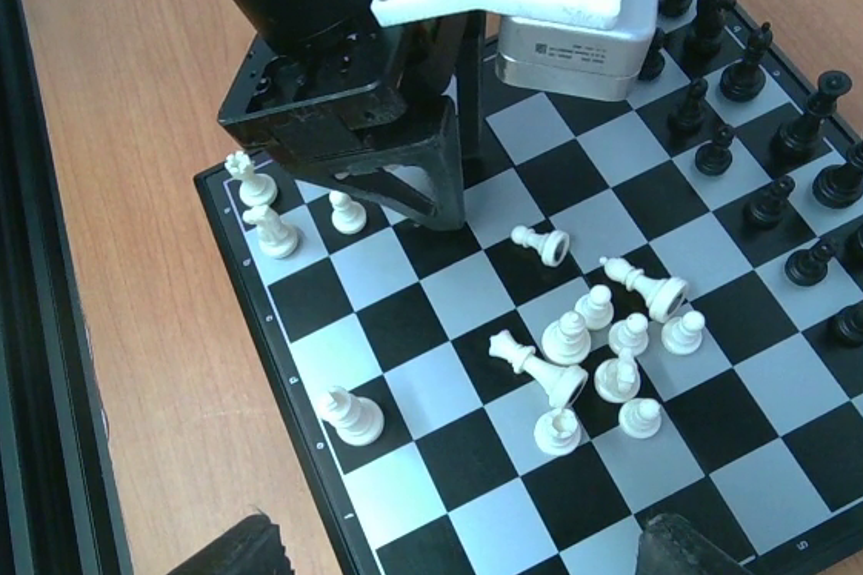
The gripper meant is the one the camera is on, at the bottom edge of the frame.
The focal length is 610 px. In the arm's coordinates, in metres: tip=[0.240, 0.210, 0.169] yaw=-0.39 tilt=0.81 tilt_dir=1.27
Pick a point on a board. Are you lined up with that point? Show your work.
Board: pixel (488, 551)
Spot straight below the gripper: (493, 553)
Error right in the image ≈ -0.001 m
Error up in the image ≈ 0.001 m
Image right, in the arm's axes = (cos(yaw), sin(yaw)) = (cos(-0.39), sin(-0.39)) = (0.925, -0.380)
Image up, in the arm's axes = (-sin(yaw), cos(yaw)) = (0.380, 0.925)
Move = error right × image right + error up × image up = -0.001 × (0.925, -0.380) + 0.001 × (0.380, 0.925) = (-0.001, 0.001) m
Goal = tip + move = (0.240, 0.210) + (-0.001, 0.001) = (0.239, 0.211) m
Length of the move = √((-0.001)² + 0.001²) = 0.001 m
Lined up (within 0.02 m)? 0.001 < 0.02, so yes
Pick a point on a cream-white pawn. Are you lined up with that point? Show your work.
Cream-white pawn: pixel (354, 415)
Spot straight below the gripper: (493, 553)
Error right in the image ≈ -0.052 m
Error up in the image ≈ 0.049 m
Image right, in the arm's axes = (cos(yaw), sin(yaw)) = (cos(-0.39), sin(-0.39)) = (0.925, -0.380)
Image up, in the arm's axes = (-sin(yaw), cos(yaw)) = (0.380, 0.925)
Move = error right × image right + error up × image up = -0.052 × (0.925, -0.380) + 0.049 × (0.380, 0.925) = (-0.029, 0.065) m
Goal = tip + move = (0.240, 0.210) + (-0.029, 0.065) = (0.211, 0.275) m
Length of the move = √((-0.029)² + 0.065²) = 0.071 m
Lined up (within 0.02 m)? 0.071 ≥ 0.02, so no
